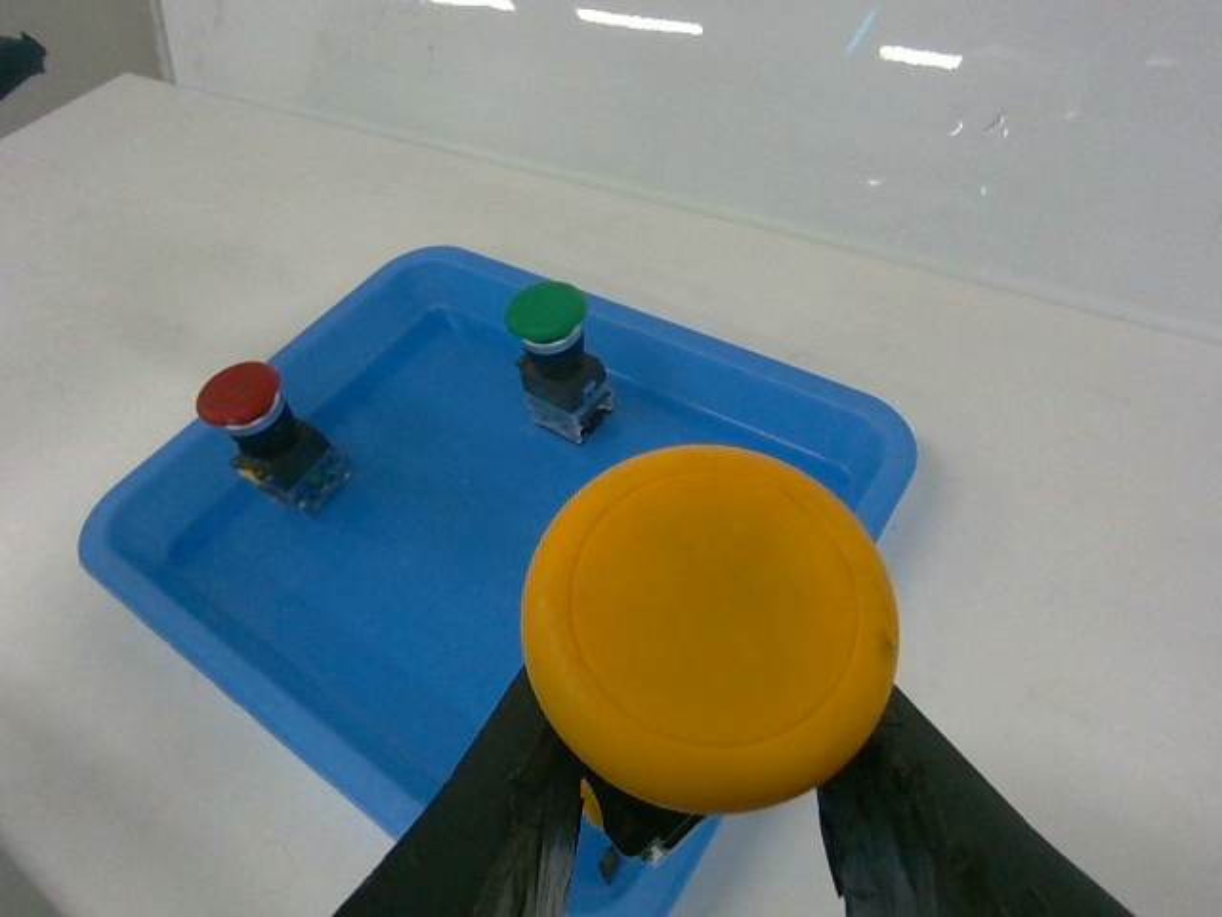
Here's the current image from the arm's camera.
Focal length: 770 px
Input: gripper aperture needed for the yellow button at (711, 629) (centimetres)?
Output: 3.7 centimetres
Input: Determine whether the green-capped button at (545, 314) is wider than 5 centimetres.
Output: no
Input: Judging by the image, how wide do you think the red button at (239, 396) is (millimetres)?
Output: 36 millimetres
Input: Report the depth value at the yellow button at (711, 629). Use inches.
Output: 2.8 inches
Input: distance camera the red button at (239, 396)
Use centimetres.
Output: 33.5 centimetres
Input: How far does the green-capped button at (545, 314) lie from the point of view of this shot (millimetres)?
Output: 339 millimetres
